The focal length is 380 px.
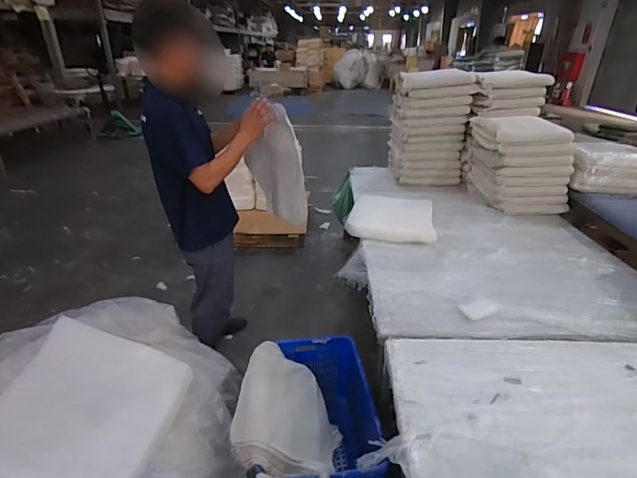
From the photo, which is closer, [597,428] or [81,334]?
[597,428]

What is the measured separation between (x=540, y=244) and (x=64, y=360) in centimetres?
211.9

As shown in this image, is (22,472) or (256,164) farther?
(256,164)

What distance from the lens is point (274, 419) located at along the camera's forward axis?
4.185 ft

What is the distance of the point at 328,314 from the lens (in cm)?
247.8

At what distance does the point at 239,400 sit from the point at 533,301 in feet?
3.812

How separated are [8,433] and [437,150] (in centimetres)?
255.9

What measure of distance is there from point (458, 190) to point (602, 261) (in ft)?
3.461

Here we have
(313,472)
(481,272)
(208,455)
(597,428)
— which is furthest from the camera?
(481,272)

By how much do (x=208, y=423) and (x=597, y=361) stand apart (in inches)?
51.79

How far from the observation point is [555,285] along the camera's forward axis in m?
1.558

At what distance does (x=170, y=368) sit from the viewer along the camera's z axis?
145.8 centimetres

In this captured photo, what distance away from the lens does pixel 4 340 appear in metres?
1.499

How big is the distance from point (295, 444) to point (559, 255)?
1449mm

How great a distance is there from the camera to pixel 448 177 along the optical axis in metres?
2.622

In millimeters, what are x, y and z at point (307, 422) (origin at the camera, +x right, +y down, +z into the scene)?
(-40, 650, 1348)

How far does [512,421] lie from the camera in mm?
1010

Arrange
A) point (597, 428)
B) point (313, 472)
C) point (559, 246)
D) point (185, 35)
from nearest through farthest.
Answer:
point (597, 428)
point (313, 472)
point (185, 35)
point (559, 246)

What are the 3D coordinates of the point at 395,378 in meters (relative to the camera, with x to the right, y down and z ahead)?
(0.232, 0.423, 1.157)

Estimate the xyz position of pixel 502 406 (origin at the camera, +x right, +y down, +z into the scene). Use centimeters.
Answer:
(51.2, 46.4, 106.2)

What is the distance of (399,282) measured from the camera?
1.589 meters

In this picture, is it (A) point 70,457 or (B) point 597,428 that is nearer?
(B) point 597,428

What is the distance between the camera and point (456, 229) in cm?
205.8
